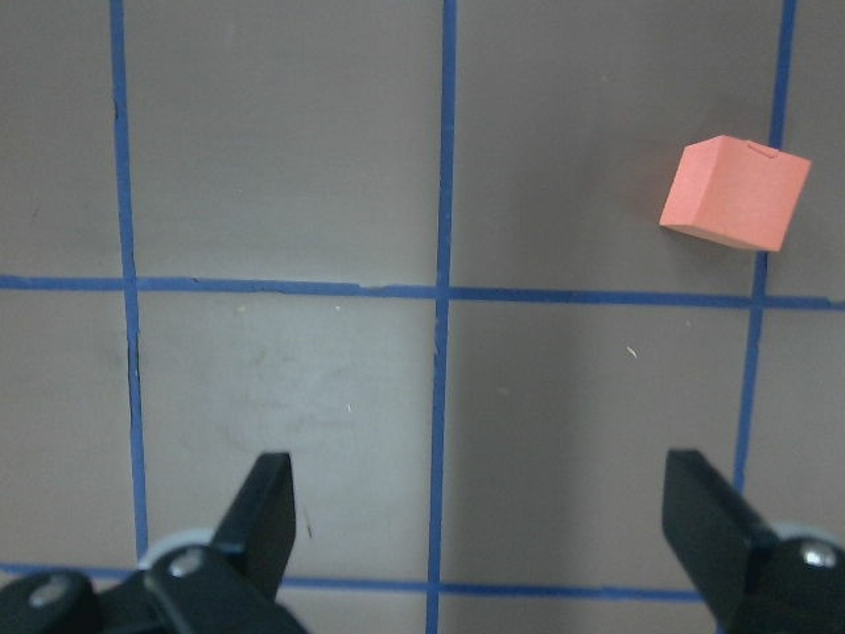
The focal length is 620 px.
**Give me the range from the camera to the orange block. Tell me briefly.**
Relative to the camera, the orange block sits at a depth of 40.3 centimeters.

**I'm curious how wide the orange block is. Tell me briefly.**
A gripper closing on the orange block needs an opening of about 8.1 centimeters.

